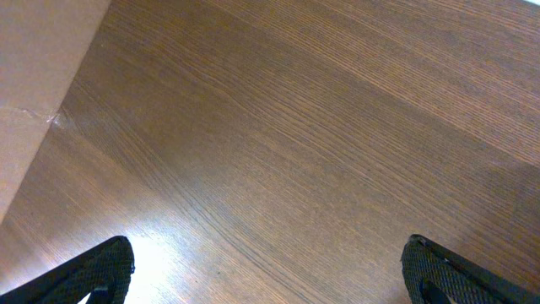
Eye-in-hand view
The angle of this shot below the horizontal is 73 deg.
